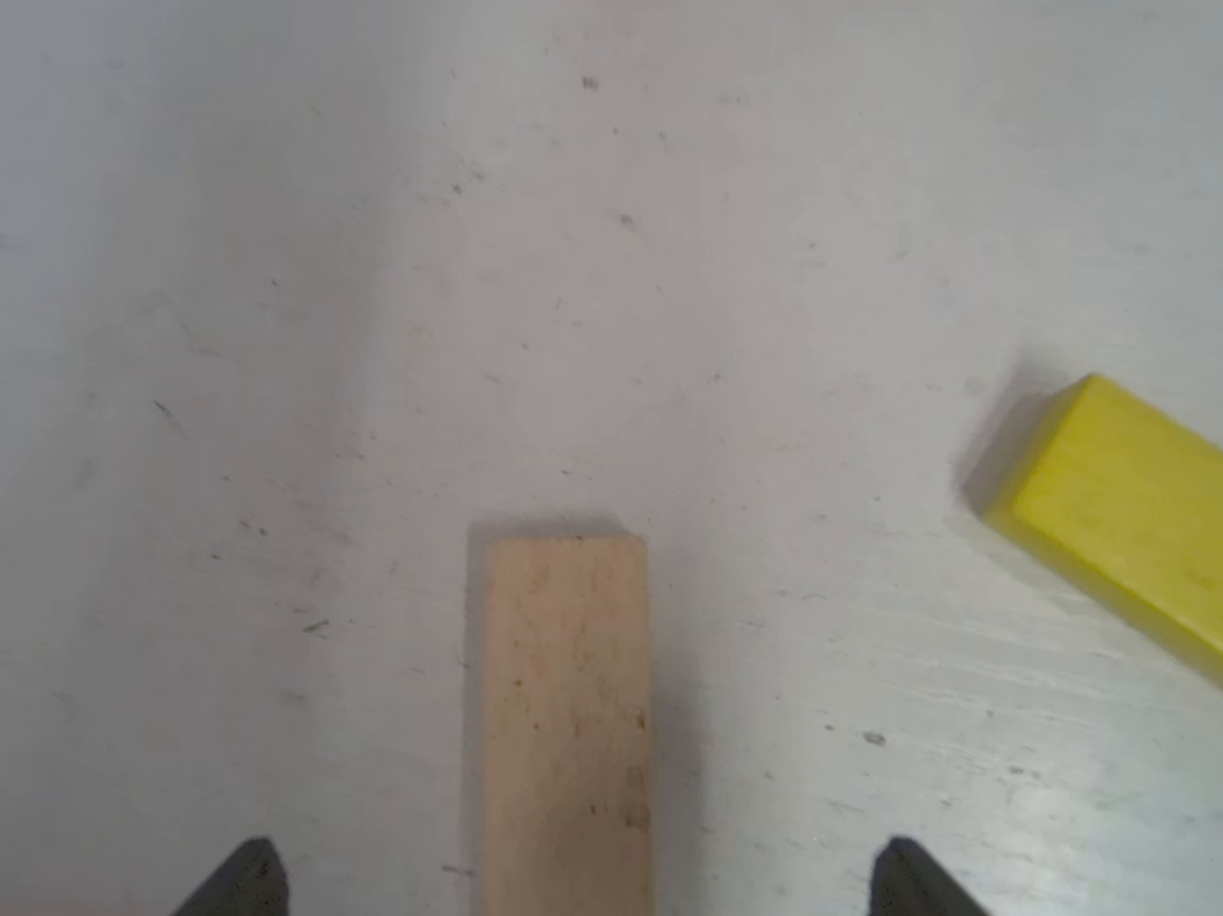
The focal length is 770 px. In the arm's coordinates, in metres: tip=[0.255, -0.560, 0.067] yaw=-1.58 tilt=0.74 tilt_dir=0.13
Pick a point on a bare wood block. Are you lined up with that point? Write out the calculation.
Bare wood block: pixel (567, 700)
Going straight down, the gripper lands at: (578, 793)
Offset right in the picture: about -0.002 m
Offset up in the picture: about 0.015 m
Picture right, in the arm's axes = (cos(yaw), sin(yaw)) = (cos(-1.58), sin(-1.58)) = (-0.009, -1.000)
Picture up, in the arm's axes = (-sin(yaw), cos(yaw)) = (1.000, -0.009)
Move = offset right * picture right + offset up * picture up = -0.002 * (-0.009, -1.000) + 0.015 * (1.000, -0.009) = (0.015, 0.002) m
Goal = tip + move = (0.255, -0.560) + (0.015, 0.002) = (0.270, -0.558) m
Length of the move = sqrt(0.015^2 + 0.002^2) = 0.015 m
Lined up (within 0.02 m)? 0.015 < 0.02, so yes
